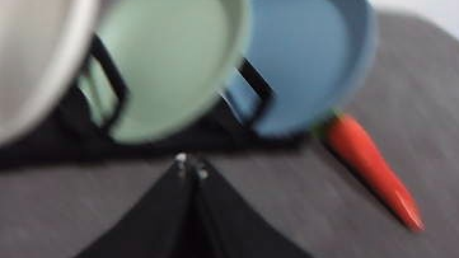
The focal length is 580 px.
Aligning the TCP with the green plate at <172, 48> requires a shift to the left.
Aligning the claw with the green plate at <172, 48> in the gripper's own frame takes 0.020 metres left and 0.120 metres down.
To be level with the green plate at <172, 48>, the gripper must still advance 0.431 metres.
